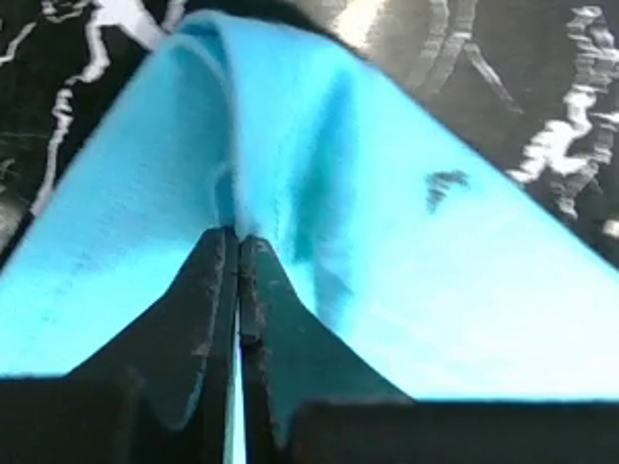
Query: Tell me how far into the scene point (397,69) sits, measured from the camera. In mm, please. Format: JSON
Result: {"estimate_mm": 152}
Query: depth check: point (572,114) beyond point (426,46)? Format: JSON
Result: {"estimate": true}
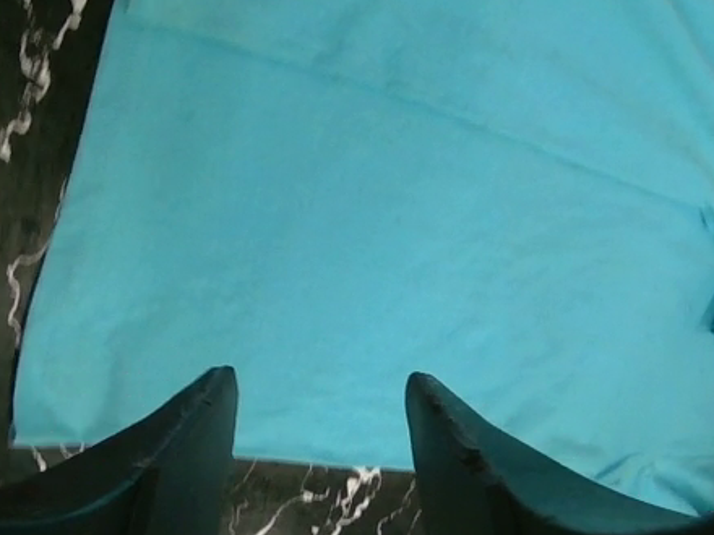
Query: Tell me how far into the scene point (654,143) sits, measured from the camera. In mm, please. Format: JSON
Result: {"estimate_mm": 360}
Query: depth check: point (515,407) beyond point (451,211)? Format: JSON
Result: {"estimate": true}
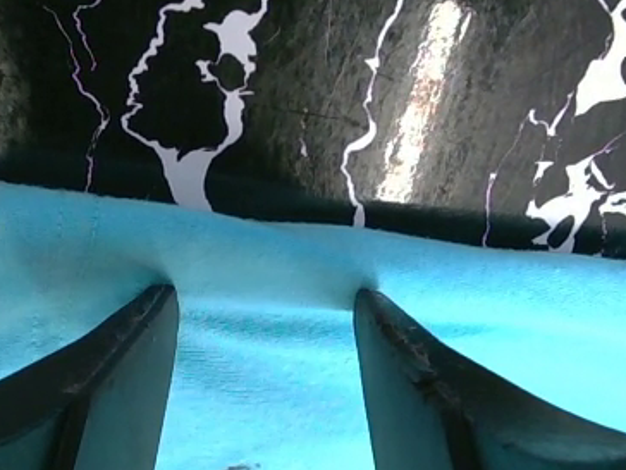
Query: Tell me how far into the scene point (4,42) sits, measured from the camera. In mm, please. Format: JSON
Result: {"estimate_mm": 111}
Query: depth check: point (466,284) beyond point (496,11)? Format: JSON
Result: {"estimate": true}
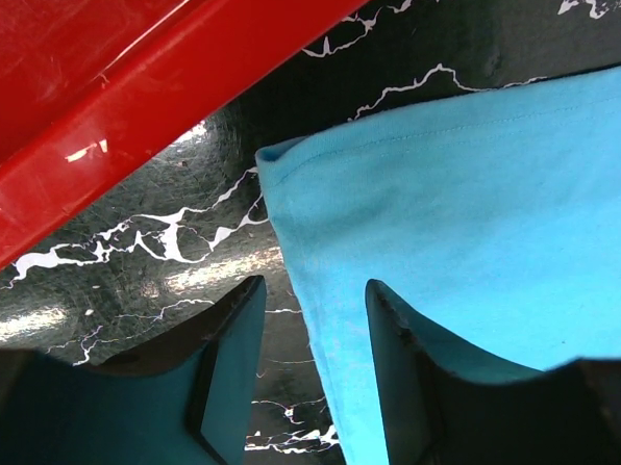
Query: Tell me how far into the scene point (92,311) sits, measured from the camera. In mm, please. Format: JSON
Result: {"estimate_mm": 183}
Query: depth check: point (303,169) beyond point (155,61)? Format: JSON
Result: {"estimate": true}
